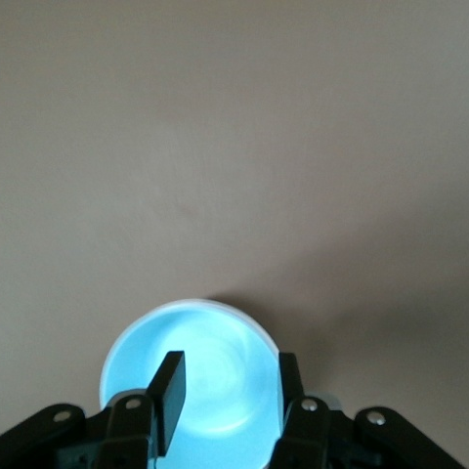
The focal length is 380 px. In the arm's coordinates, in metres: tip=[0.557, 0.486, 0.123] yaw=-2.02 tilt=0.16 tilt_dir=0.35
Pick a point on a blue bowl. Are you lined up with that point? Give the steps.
Blue bowl: pixel (199, 366)
Spot straight below the gripper: (260, 314)
Offset right in the picture ≈ -0.045 m
Offset up in the picture ≈ -0.037 m
Picture right, in the arm's axes = (cos(yaw), sin(yaw)) = (cos(-2.02), sin(-2.02)) = (-0.434, -0.901)
Picture up, in the arm's axes = (-sin(yaw), cos(yaw)) = (0.901, -0.434)
Move = offset right × picture right + offset up × picture up = -0.045 × (-0.434, -0.901) + (-0.037) × (0.901, -0.434) = (-0.014, 0.057) m
Goal = tip + move = (0.557, 0.486) + (-0.014, 0.057) = (0.543, 0.543) m
Length of the move = √((-0.014)² + 0.057²) = 0.059 m
Lined up (within 0.02 m)? 0.059 ≥ 0.02, so no
